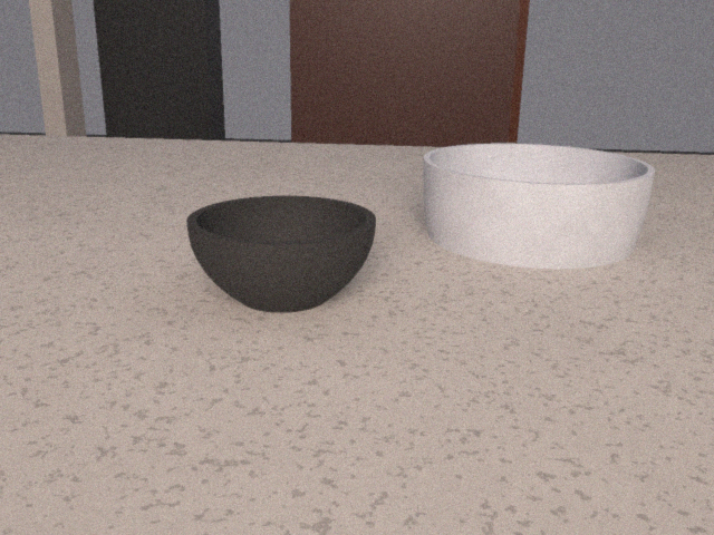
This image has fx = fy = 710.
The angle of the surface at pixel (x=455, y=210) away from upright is 5°.
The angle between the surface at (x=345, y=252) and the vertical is 8°.
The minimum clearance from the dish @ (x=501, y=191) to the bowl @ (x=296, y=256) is 2.8 in.
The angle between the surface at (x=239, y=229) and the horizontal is 72°.
